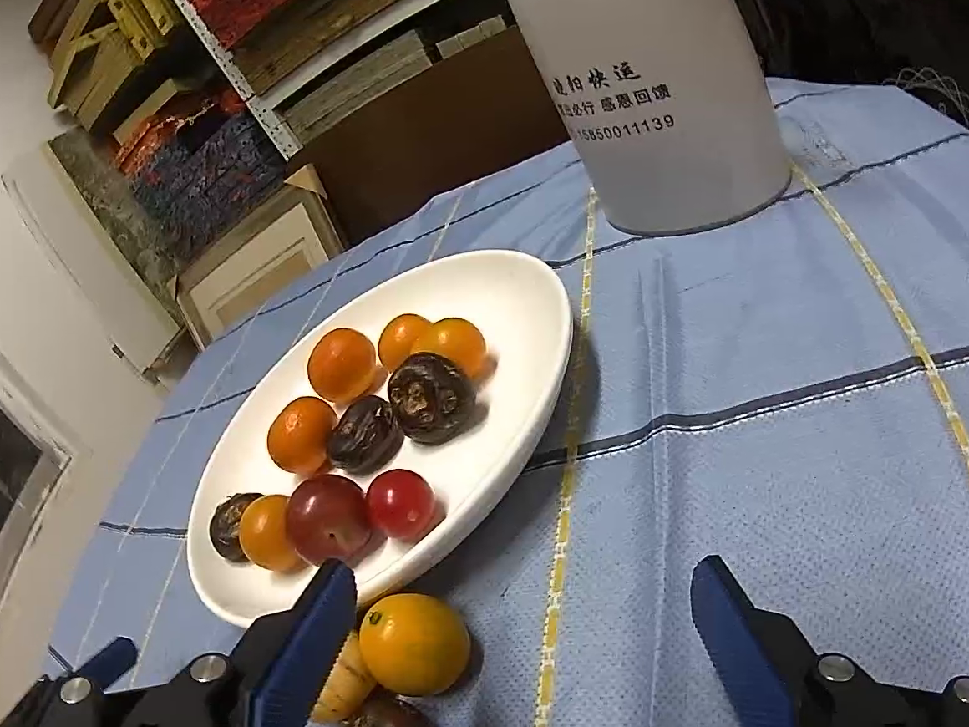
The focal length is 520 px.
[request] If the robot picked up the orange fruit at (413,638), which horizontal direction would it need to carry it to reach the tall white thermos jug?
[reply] Right
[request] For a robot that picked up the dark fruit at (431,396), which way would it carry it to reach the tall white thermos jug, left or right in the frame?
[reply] Right
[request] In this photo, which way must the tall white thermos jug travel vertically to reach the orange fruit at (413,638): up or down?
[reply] Down
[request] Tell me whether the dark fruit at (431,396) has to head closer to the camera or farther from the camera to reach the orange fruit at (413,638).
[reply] Closer
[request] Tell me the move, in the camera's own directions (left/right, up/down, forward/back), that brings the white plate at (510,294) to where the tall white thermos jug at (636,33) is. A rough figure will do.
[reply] Right by 7cm; up by 13cm; back by 8cm
